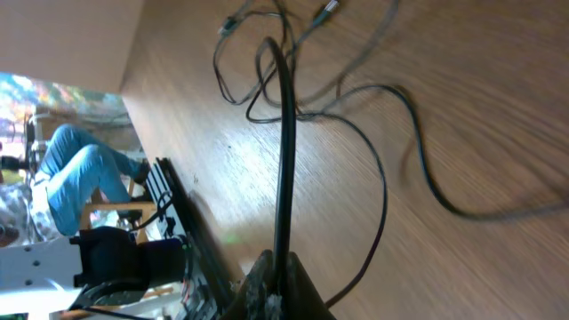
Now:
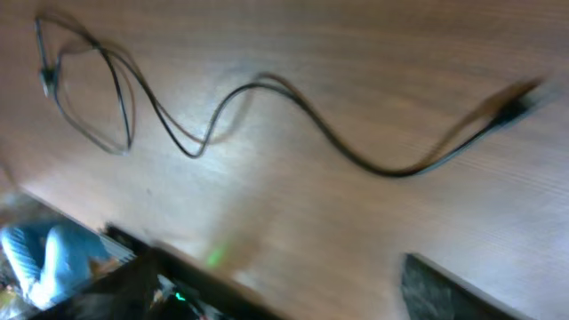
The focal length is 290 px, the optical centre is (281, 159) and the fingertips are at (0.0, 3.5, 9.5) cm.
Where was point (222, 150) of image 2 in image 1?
[317, 133]
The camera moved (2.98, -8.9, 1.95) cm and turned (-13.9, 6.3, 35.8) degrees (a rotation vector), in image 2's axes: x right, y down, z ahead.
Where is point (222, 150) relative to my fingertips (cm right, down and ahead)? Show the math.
Same point in image 1: (317, 133)
Lens distortion: small
With the camera's turn undone = (317, 133) rotated by (13.9, -6.3, -35.8) degrees = (243, 56)
Shift in y = 56 − 150 = -94 px
Pixels from centre = 56 − 159 = -103 px
Depth = (focal length × move down − pixels from centre × move ahead) / shift = (290 × (-8.9) − (-103) × 1.95) / (-94) = (-2581 − (-200.85)) / (-94) = -2380.15 / (-94) = 25.3 cm
Right of the camera = (x − centre x) × depth / focal length = (222 − 281) × 25.3 / 290 = -5.1 cm
Down from the camera = (y − centre y) × depth / focal length = (150 − 159) × 25.3 / 290 = -0.8 cm
Offset = (right, down, depth) − fingertips = (-5.1, -0.8, 25.3) − (0.0, 3.5, 9.5) = (-5.1, -4.3, 15.8) cm
Between the fingers? no
